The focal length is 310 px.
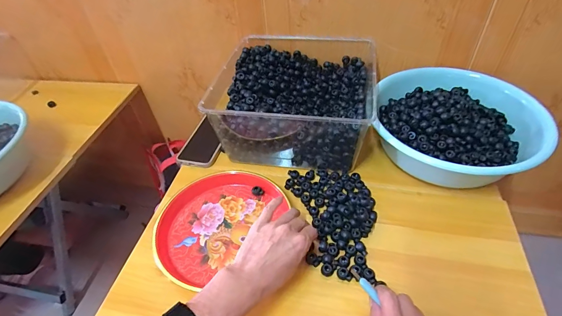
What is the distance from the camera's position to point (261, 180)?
57.8cm

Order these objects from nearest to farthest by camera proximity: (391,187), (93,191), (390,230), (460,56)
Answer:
(390,230), (391,187), (460,56), (93,191)

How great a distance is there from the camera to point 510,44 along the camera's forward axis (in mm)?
588

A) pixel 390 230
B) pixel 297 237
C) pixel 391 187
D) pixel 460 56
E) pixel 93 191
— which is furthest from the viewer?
pixel 93 191

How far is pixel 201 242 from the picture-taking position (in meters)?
0.51

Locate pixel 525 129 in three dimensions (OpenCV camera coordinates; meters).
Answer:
(0.425, -0.050, 0.548)

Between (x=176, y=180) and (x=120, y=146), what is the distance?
82.1 cm

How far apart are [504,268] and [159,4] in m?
0.79

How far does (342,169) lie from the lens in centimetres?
58.3

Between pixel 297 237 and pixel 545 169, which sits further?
pixel 545 169

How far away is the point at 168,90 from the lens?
0.87m

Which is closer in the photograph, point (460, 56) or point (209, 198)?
point (209, 198)

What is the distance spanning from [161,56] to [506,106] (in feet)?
2.52

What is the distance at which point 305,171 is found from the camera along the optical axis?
588 millimetres

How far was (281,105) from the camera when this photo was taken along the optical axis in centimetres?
64.7

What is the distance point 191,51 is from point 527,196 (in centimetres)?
97.6

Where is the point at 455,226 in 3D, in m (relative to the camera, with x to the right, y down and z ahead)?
(0.274, 0.108, 0.495)

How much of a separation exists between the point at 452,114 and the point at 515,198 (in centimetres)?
54.6

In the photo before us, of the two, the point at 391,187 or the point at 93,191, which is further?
the point at 93,191

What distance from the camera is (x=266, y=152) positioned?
588 millimetres

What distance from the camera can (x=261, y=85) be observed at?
64.2cm

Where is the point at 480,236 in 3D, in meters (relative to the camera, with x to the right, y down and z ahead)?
(0.300, 0.118, 0.473)

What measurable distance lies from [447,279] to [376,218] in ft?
0.42
